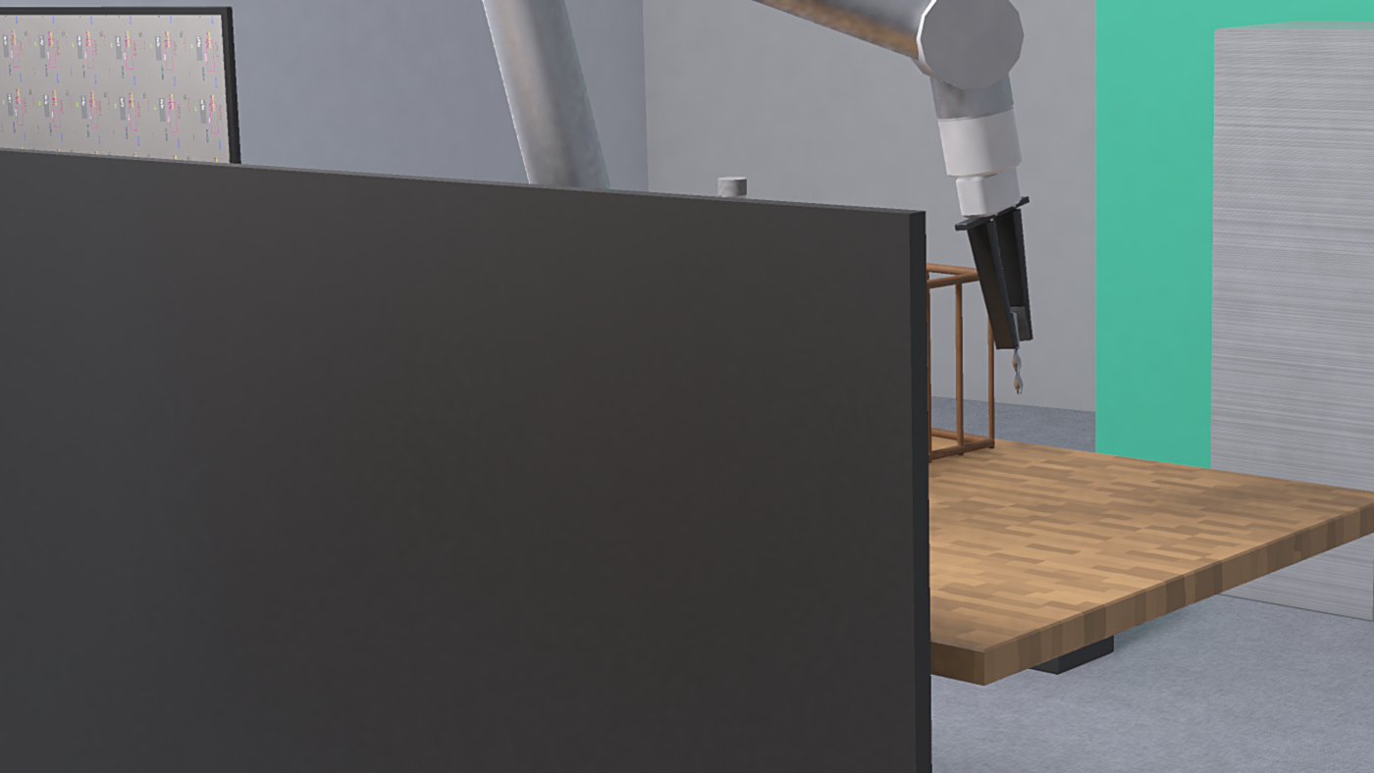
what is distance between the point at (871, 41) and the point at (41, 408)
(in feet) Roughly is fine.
Around 3 feet.
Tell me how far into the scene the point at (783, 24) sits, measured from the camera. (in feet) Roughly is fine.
Around 21 feet.
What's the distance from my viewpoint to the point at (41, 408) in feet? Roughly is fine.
Around 9 feet.
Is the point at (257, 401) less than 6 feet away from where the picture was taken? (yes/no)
No.
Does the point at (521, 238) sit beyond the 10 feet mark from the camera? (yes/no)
No.
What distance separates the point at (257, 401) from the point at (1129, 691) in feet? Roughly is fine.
Around 6 feet.
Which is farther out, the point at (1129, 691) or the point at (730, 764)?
The point at (1129, 691).
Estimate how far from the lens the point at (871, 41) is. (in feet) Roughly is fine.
Around 8 feet.
